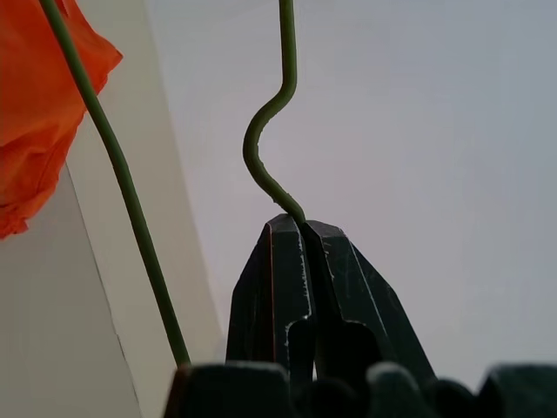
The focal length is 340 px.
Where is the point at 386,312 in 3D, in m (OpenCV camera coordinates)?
(0.020, 0.019, 0.062)

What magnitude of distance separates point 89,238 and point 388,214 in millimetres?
484

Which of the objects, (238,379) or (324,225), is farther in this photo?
(324,225)

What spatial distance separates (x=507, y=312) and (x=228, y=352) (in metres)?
0.729

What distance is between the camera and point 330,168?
2.045 feet

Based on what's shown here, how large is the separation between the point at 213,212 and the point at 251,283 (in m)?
0.604

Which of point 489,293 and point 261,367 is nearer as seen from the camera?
point 261,367

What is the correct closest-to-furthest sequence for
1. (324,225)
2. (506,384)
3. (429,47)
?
(506,384), (324,225), (429,47)

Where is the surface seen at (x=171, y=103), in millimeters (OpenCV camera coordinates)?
(-192, -196, 632)

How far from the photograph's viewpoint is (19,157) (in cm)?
23.4

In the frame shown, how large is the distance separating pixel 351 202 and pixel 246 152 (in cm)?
55.8

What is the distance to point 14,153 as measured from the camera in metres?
0.230

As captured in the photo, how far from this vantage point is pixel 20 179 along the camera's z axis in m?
0.243

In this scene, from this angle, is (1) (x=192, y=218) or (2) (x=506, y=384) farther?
(1) (x=192, y=218)

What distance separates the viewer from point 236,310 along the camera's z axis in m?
0.067

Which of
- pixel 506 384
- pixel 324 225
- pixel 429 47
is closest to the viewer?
pixel 506 384

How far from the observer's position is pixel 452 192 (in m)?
0.602

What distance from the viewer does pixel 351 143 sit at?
0.614 m

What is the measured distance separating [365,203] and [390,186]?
0.171 feet

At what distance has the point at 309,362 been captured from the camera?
0.062 meters

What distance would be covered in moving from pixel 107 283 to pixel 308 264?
1.160 feet

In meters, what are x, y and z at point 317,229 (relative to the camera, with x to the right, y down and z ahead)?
(0.010, 0.005, 0.078)

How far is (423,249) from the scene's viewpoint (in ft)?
2.044
